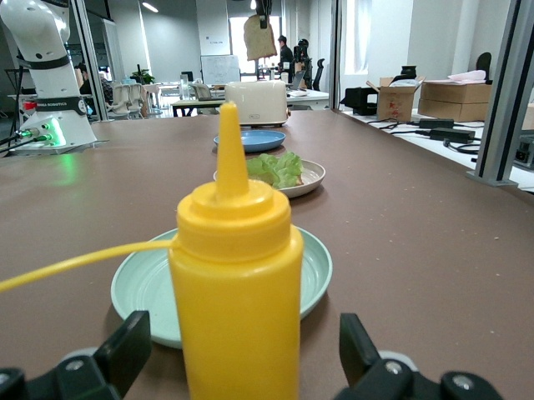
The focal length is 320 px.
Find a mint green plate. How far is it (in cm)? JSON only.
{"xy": [142, 287], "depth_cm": 29.5}
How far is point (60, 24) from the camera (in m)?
0.887
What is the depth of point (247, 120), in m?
1.199
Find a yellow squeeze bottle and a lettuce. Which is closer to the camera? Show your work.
Yellow squeeze bottle: at (236, 249), depth ≈ 9.2 cm
Lettuce: at (280, 172), depth ≈ 54.4 cm
Depths: 9.2 < 54.4
Closer: yellow squeeze bottle
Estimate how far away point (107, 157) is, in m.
0.846
